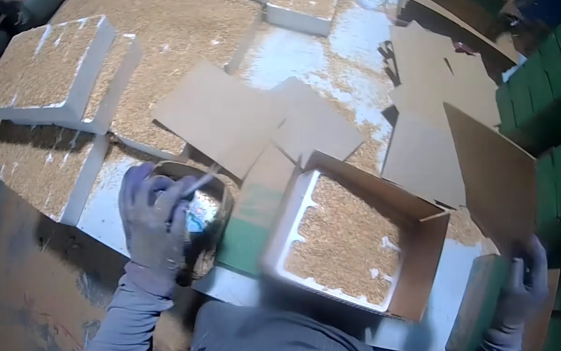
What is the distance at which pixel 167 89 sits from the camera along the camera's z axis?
59.8 centimetres

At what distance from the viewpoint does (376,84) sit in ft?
2.413

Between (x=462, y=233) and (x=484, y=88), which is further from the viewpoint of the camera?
(x=484, y=88)

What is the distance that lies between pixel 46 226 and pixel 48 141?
3.539 feet

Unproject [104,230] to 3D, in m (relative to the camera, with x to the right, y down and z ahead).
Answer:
(-0.410, 0.128, 0.572)

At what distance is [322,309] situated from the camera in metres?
0.520

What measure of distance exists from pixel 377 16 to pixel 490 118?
497mm

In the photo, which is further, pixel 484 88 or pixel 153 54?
pixel 484 88

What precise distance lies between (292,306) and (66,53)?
70.8cm

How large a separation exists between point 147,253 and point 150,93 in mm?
436

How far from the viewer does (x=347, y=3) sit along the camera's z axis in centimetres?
82.4

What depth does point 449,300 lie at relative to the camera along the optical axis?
0.570 m

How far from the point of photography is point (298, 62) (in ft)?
2.406

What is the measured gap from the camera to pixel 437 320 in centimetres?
56.3

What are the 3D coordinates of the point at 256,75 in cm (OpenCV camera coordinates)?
(-6.0, -25.7, 70.9)

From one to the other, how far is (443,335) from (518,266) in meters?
0.435

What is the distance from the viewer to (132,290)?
0.297m

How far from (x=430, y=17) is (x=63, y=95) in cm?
100.9

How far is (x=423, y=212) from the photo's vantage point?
51.4 centimetres

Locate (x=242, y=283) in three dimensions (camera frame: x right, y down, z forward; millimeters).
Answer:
(-78, 222, 559)
